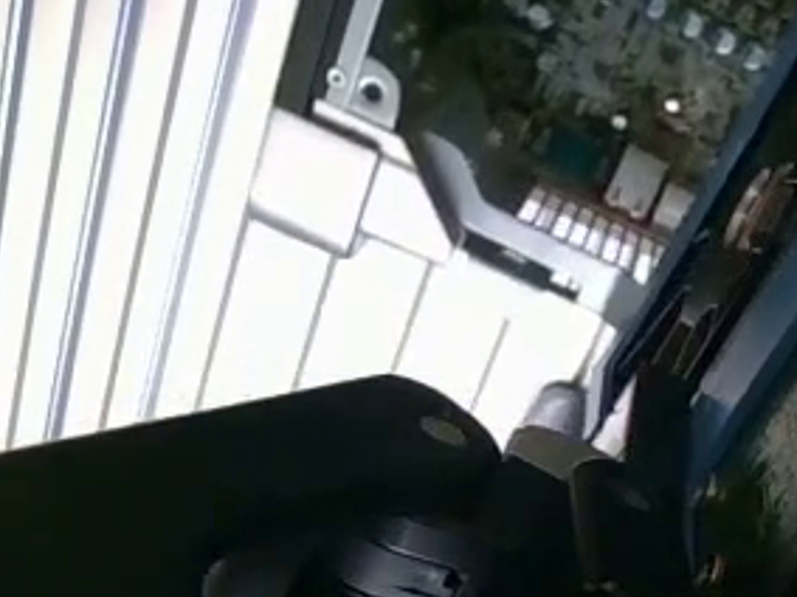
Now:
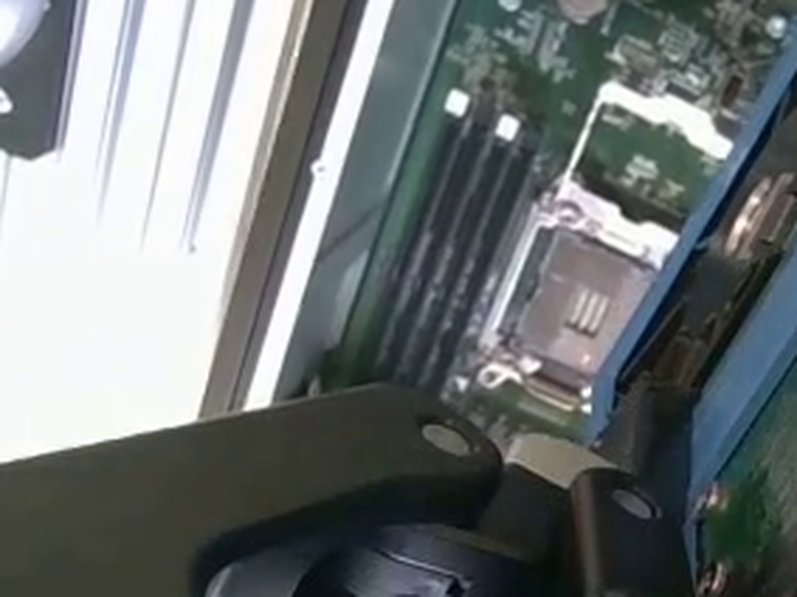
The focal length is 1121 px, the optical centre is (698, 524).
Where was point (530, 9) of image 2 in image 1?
out of view
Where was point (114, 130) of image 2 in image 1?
out of view
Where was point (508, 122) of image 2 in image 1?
out of view
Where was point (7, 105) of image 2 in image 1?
out of view
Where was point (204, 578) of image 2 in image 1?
on the gripper
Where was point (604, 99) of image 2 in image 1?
out of view
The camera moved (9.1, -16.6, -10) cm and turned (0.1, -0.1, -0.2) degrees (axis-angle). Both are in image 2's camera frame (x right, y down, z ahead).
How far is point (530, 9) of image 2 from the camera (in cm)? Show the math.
Same point in image 1: out of view, so can't triangulate
Estimated depth ~ 43.0 cm
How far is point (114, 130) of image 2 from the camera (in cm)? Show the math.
Same point in image 1: out of view, so can't triangulate
Estimated depth ~ 48.1 cm
